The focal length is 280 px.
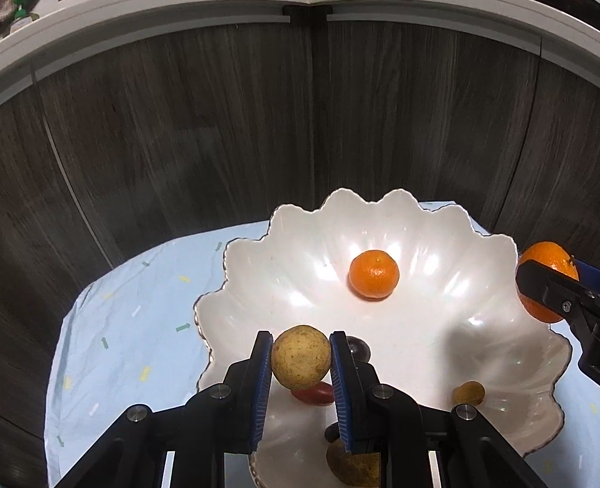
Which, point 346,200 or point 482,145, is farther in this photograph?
point 482,145

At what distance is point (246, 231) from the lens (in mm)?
339

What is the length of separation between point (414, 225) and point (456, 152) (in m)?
0.193

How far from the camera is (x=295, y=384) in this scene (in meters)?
0.099

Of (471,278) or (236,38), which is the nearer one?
(471,278)

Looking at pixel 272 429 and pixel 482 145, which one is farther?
pixel 482 145

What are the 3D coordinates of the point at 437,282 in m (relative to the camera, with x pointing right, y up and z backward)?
(0.137, -0.036, -0.251)

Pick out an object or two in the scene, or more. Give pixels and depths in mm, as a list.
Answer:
- small mandarin (374, 274): 231 mm
- pale blue cloth (123, 323): 234 mm
- white scalloped bowl (440, 323): 222 mm
- brownish fruit (354, 464): 113 mm
- round tan fruit (300, 357): 98 mm
- small tan fruit (468, 392): 154 mm

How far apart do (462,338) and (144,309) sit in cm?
30.9

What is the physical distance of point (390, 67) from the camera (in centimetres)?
35.2

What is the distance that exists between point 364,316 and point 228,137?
0.333m

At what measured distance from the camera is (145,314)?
245 millimetres

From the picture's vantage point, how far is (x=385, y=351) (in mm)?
208

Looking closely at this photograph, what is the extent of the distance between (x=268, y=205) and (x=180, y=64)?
318mm

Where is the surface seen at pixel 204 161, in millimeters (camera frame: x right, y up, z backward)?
(-144, 127, -392)

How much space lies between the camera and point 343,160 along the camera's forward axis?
1.720ft

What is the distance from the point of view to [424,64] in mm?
312

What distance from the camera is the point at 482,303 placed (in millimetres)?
219
